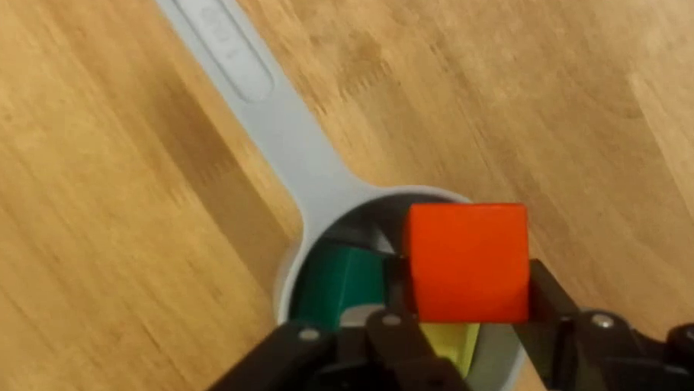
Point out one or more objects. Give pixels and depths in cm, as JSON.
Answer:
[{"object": "yellow block", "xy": [453, 341], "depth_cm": 17.5}, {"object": "green block", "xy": [342, 280], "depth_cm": 17.4}, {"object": "orange block", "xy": [467, 264], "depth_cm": 14.7}]

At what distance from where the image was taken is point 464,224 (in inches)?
5.82

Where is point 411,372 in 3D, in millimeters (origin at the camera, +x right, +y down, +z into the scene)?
(11, 31, 98)

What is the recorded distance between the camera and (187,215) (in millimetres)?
216

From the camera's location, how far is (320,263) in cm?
18.3

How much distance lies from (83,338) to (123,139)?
7.6cm

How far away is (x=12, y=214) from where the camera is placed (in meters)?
0.202

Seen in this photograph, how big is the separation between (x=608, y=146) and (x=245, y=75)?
18.0cm

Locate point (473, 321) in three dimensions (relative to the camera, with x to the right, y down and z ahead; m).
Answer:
(0.034, 0.034, 0.147)

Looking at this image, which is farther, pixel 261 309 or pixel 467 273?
pixel 261 309

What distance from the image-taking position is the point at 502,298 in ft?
0.482

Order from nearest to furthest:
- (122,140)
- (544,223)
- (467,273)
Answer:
1. (467,273)
2. (122,140)
3. (544,223)

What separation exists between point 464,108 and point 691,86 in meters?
0.118

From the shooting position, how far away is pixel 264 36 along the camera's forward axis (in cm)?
22.1

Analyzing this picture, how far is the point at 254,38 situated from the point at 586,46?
0.165 meters

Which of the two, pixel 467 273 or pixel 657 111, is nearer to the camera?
pixel 467 273

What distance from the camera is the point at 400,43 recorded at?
23.4 cm

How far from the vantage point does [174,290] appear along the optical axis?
21.6 cm
